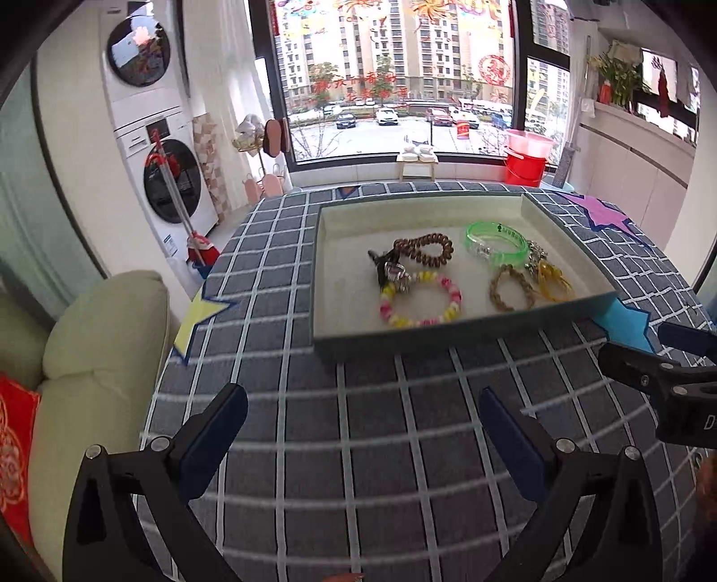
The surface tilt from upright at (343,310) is 89°.
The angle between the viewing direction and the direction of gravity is 47°.
